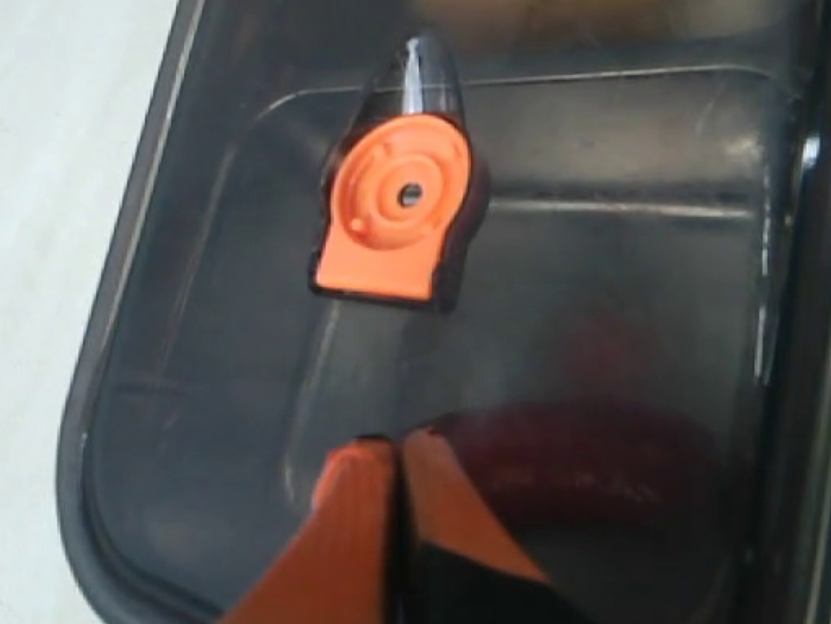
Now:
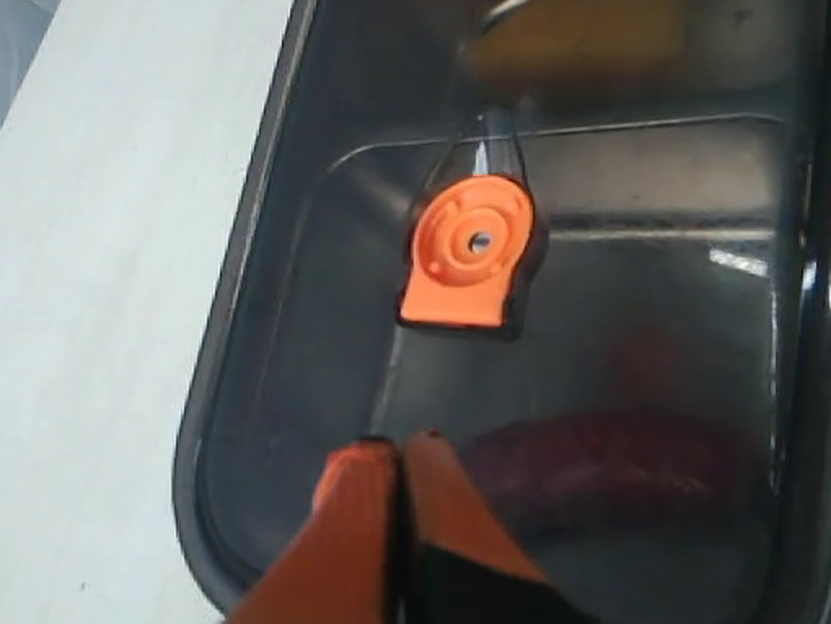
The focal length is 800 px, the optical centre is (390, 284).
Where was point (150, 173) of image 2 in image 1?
[73, 137]
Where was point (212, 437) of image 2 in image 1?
[99, 426]
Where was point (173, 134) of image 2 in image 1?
[99, 95]
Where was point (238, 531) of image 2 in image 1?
[121, 537]
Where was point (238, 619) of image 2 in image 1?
on the gripper
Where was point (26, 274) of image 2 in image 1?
out of view
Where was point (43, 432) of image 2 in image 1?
out of view
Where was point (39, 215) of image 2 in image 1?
out of view
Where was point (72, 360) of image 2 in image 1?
out of view
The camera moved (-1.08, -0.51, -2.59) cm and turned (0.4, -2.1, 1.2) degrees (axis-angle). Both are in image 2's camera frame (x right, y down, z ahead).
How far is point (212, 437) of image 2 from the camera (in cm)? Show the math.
Same point in image 1: (99, 426)
Lens distortion: small
With the camera's turn undone = (99, 426) rotated by (-0.4, 2.1, -1.2) degrees = (134, 436)
Shift in x = 134 - 212 = -78 px
Pixels from centre = 134 - 390 = -256 px
Depth = (focal length * move right - pixels from centre * move ahead) / shift = (800 * (-1.08) - (-256) * (-2.59)) / (-78) = (-864 - 663.04) / (-78) = -1527.04 / (-78) = 19.6 cm
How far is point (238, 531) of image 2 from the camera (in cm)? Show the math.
Same point in image 1: (121, 537)
Lens distortion: small
With the camera's turn undone = (121, 537) rotated by (-0.4, 2.1, -1.2) degrees = (158, 545)
Shift in x = 158 - 238 = -80 px
Pixels from centre = 158 - 390 = -232 px
Depth = (focal length * move right - pixels from centre * move ahead) / shift = (800 * (-1.08) - (-232) * (-2.59)) / (-80) = (-864 - 600.88) / (-80) = -1464.88 / (-80) = 18.3 cm
